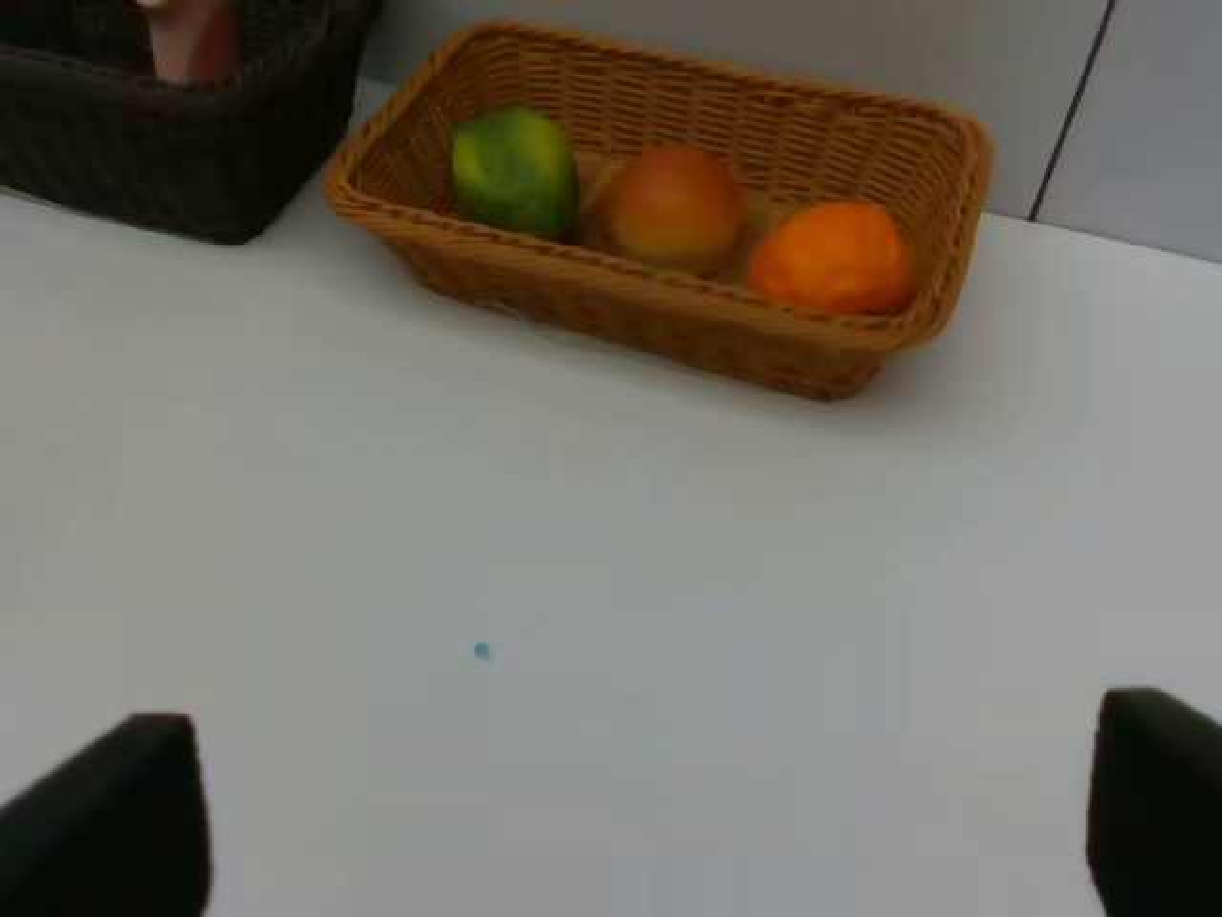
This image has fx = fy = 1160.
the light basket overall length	28.2 cm
